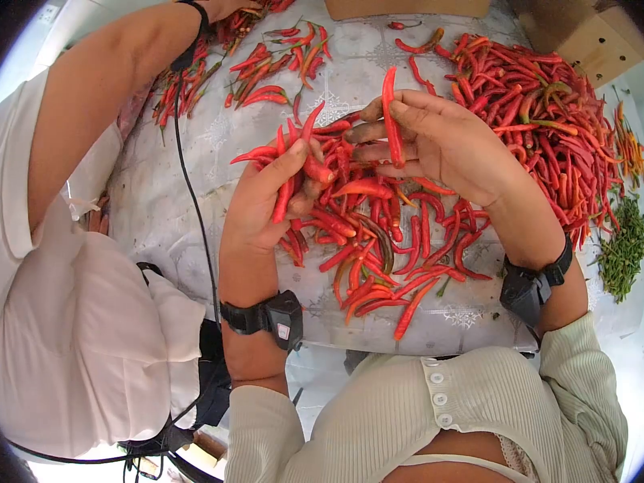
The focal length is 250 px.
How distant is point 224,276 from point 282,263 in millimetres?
87

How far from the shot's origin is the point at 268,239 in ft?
0.784

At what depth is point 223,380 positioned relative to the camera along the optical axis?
1.109ft

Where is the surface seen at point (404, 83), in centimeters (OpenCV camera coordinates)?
(10.2, -20.3, 25.6)

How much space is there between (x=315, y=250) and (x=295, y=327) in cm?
9.7

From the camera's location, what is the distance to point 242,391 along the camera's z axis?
250 millimetres

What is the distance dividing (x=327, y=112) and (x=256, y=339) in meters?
0.291

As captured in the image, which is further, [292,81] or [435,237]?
[292,81]

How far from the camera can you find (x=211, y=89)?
326 millimetres

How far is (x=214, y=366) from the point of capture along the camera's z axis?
12.93 inches

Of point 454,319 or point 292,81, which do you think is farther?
point 292,81

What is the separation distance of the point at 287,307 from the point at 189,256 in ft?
0.669

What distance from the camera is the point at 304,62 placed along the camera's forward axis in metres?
0.281

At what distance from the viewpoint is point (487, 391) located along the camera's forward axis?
0.498 feet

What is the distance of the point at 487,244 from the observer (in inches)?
9.75

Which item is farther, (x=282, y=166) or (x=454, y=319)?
(x=454, y=319)

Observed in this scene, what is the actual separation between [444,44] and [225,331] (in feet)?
1.595

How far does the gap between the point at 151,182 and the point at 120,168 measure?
0.500ft

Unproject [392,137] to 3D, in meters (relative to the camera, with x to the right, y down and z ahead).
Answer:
(0.058, -0.086, 0.186)

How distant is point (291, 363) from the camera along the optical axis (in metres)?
1.094

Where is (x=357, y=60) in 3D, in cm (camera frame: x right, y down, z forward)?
(4.5, -24.9, 27.0)
